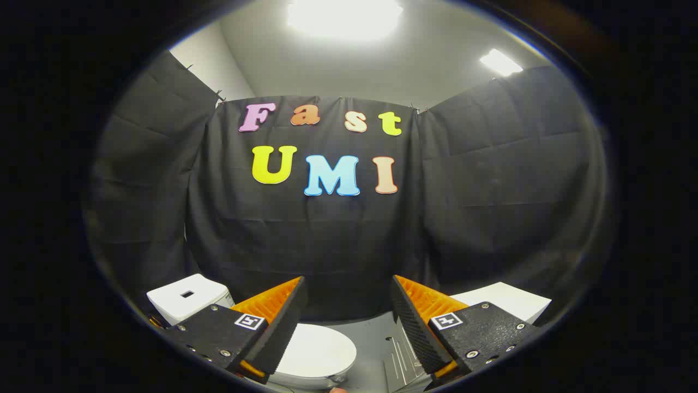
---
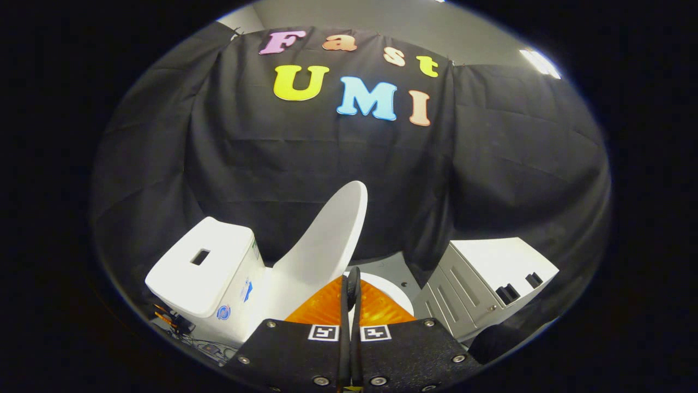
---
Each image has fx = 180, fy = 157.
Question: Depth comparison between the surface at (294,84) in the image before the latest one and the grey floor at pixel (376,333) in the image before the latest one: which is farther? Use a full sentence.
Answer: Checking the surface at (294,84) in the image before the latest one against the grey floor at pixel (376,333) in the image before the latest one, the farther from the camera turns out to be the surface at (294,84) in the image before the latest one.

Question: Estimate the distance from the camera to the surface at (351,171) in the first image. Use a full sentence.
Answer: The depth of the surface at (351,171) in the first image is 48.7 inches.

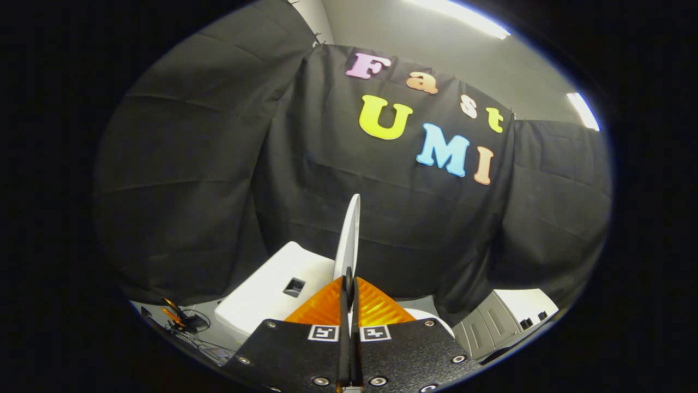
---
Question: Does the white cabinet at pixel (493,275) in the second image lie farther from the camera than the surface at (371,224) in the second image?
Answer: No

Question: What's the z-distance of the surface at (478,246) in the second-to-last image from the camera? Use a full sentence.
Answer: Along the camera's viewing axis, the surface at (478,246) in the second-to-last image is 19.6 inches out.

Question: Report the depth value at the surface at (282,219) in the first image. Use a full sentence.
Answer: The estimated depth of the surface at (282,219) in the first image from the camera is 42.4 inches.

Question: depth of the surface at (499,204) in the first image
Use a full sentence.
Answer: The picture puts the surface at (499,204) in the first image at a depth of 27.1 inches.

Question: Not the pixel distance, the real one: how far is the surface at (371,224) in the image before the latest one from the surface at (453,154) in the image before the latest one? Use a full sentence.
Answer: The distance of the surface at (371,224) in the image before the latest one from the surface at (453,154) in the image before the latest one is about 32.4 inches.

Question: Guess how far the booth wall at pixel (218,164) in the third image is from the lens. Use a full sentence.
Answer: From the lens, the booth wall at pixel (218,164) in the third image is about 24.7 inches away.

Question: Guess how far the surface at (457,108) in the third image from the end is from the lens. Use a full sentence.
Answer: Looking through the camera, the surface at (457,108) in the third image from the end is about 39.1 inches away.

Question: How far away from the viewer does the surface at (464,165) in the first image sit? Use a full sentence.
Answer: The z-distance from the camera to the surface at (464,165) in the first image is 37.0 inches.

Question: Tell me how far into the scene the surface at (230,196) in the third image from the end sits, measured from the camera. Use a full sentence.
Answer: The surface at (230,196) in the third image from the end is at a depth of 39.9 inches.

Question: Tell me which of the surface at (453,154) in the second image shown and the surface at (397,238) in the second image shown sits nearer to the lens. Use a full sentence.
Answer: In the comparison between the surface at (453,154) in the second image shown and the surface at (397,238) in the second image shown, the closer to the camera is the surface at (453,154) in the second image shown.

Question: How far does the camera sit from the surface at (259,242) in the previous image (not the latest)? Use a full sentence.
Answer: The estimated depth of the surface at (259,242) in the previous image (not the latest) from the camera is 41.3 inches.

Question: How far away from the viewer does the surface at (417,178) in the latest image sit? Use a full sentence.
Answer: Along the camera's viewing axis, the surface at (417,178) in the latest image is 40.5 inches out.

